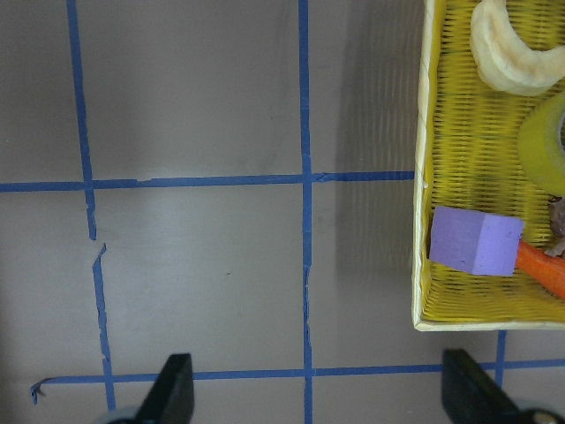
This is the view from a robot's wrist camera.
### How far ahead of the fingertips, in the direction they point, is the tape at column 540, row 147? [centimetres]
25.8 cm

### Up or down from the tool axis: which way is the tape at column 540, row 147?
Up

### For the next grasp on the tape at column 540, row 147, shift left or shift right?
Right

